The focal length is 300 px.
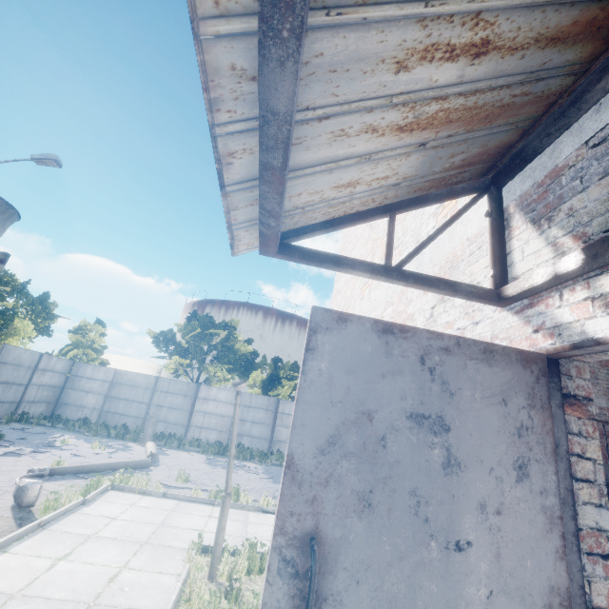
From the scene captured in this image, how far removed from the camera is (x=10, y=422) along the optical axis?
632 inches

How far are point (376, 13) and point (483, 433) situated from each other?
1.55 metres

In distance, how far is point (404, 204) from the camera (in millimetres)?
1923

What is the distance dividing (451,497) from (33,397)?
24193mm

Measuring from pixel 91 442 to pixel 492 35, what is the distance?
18.5 metres

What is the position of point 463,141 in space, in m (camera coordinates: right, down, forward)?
(0.83, -0.85, 1.58)

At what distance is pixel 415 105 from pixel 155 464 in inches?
564

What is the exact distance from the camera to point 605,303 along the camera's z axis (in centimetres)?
127

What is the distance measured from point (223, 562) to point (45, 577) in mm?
2622

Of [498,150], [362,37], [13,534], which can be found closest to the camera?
[362,37]

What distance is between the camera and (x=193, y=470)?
1271 centimetres

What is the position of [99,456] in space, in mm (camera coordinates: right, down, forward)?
(-8250, 6106, 12250)

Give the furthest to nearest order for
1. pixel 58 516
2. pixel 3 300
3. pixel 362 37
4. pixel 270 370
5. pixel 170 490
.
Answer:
pixel 270 370
pixel 3 300
pixel 170 490
pixel 58 516
pixel 362 37

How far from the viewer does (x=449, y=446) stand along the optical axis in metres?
1.28

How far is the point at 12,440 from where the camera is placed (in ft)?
39.9

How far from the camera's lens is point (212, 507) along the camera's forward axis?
8.77 meters

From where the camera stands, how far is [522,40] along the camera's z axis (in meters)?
1.11

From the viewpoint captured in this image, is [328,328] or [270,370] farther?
[270,370]

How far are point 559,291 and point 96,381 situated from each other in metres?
25.6

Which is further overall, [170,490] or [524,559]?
[170,490]

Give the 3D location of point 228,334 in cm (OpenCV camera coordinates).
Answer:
(-644, 255, 2592)

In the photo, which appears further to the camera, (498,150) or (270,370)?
(270,370)

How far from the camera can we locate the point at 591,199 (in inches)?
56.2
